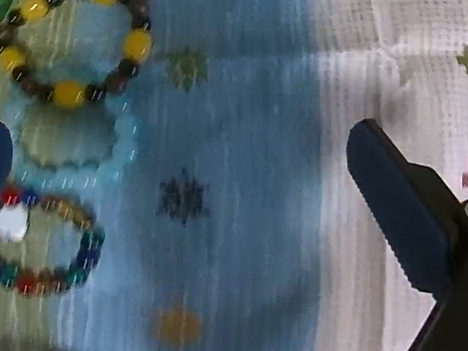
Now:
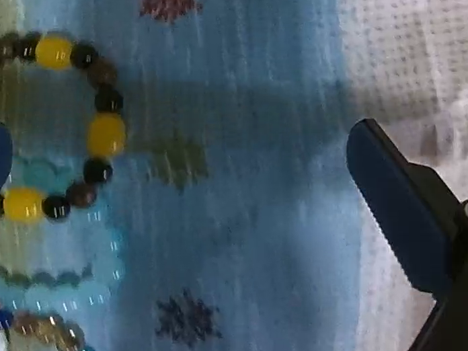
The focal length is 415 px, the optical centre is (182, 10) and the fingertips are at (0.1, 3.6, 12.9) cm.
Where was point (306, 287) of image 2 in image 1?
[280, 176]
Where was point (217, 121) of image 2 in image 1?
[217, 41]
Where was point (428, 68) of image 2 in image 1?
[372, 18]
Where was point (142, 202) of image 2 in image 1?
[158, 98]
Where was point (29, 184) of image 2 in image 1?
[74, 78]
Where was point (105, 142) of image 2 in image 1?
[136, 48]
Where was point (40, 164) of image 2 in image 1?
[83, 68]
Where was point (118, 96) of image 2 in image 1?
[148, 21]
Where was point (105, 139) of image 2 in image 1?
[137, 46]
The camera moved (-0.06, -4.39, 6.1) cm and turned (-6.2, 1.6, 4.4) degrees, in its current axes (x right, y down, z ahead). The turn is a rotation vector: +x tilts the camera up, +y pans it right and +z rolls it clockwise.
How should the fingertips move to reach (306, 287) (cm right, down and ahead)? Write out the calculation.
Match in image 1: (280, 176)
Lens distortion: too large to triangulate
Estimated depth ≈ 11.1 cm
Right of the camera ≈ 4.1 cm
Down from the camera ≈ 9.2 cm
From the fingertips = (right, down, depth) − fingertips = (4.1, 9.2, 11.1) − (0.1, 3.6, 12.9) = (4.0, 5.6, -1.8) cm
Would closing now pinch that exact spot? no
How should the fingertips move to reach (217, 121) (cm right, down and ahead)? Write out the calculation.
Match in image 1: (217, 41)
Lens distortion: small
Corrected for the turn = (217, 41) rotated by (6.2, -1.6, -4.4) degrees = (206, -6)
Disparity in y = -6 − 121 = -127 px
Pixels from centre = -6 − 10 = -16 px
Depth = (focal length × move down − pixels from centre × move ahead) ÷ disparity = (415 × (-4.39) − (-16) × 6.1) ÷ (-127) = (-1821.85 − (-97.6)) ÷ (-127) = -1724.25 ÷ (-127) = 13.6 cm
Right of the camera = (x − centre x) × depth ÷ focal length = (217 − 182) × 13.6 ÷ 415 = 1.1 cm
Down from the camera = (y − centre y) × depth ÷ focal length = (121 − 10) × 13.6 ÷ 415 = 3.6 cm
From the fingertips = (right, down, depth) − fingertips = (1.1, 3.6, 13.6) − (0.1, 3.6, 12.9) = (1.0, 0.0, 0.7) cm
Would closing now pinch that exact spot? maybe
